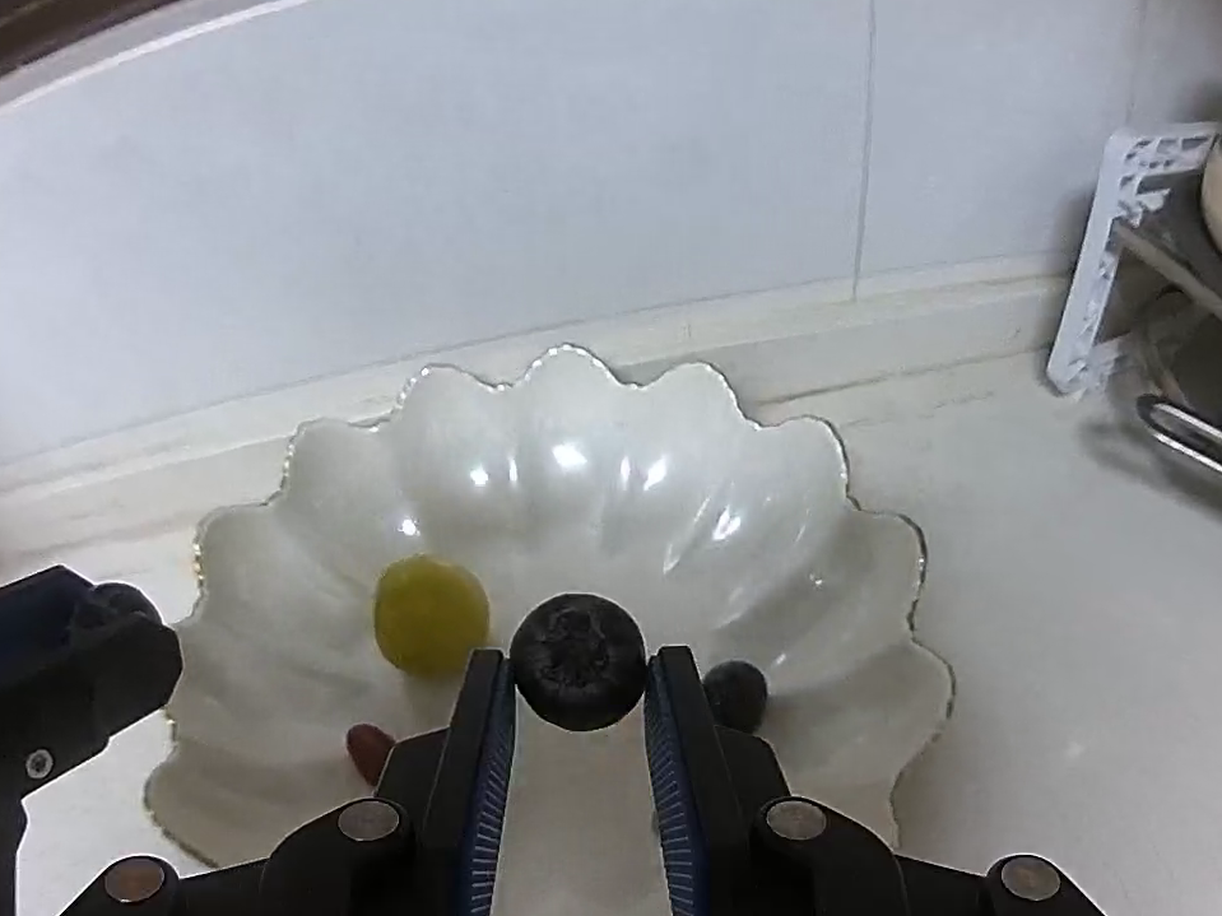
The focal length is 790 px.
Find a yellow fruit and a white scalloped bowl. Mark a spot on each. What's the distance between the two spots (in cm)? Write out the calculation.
Yellow fruit: pixel (428, 604), depth ≈ 29.0 cm
White scalloped bowl: pixel (726, 529), depth ≈ 32.9 cm
Difference in the image plane ≈ 12.2 cm
Depth difference = 32.9 − 29.0 = 3.9 cm
Total distance = √(difference in the image plane² + depth difference²) = √(12.2² + 3.9²) = 12.8 cm
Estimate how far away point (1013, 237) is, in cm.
39.5
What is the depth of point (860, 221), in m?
0.374
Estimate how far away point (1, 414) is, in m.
0.348
